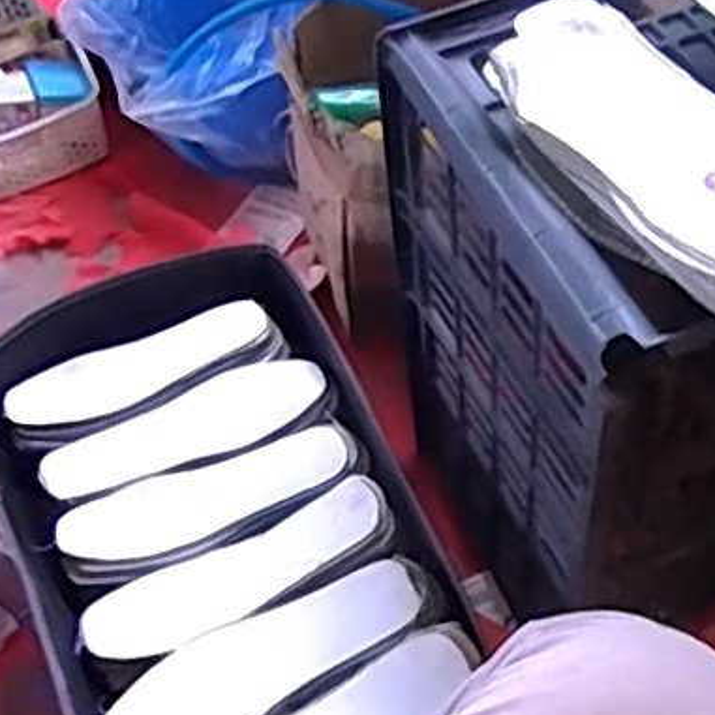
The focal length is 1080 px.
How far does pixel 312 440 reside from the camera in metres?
0.847

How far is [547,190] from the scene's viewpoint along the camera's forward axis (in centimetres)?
54.3

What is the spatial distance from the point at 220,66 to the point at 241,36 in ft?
0.120

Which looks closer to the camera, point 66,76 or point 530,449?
point 530,449

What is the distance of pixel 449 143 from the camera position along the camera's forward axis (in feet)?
1.938

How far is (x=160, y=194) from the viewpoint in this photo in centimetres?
123.0

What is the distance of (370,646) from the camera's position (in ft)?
2.374

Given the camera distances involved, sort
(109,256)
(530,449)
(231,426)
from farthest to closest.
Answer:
(109,256), (231,426), (530,449)

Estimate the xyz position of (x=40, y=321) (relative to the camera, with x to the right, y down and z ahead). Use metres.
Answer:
(-0.264, -0.031, 0.915)

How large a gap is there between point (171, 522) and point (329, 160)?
33.2 cm

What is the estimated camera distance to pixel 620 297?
0.495 metres

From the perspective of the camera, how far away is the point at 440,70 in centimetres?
60.4

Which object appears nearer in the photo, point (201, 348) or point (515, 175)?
point (515, 175)

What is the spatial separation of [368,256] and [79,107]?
0.445 metres

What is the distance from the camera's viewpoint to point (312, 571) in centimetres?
78.0

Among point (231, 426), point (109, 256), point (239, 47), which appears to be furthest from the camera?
point (109, 256)

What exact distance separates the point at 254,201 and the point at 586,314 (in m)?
0.776

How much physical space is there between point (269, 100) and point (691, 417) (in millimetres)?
656

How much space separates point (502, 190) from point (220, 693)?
386 mm

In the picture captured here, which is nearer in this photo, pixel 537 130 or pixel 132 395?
pixel 537 130

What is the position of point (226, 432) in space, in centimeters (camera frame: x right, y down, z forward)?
(-10.7, 6.1, 89.1)

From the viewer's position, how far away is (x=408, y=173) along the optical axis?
0.696 metres

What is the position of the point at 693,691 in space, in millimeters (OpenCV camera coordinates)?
(130, 129, 417)
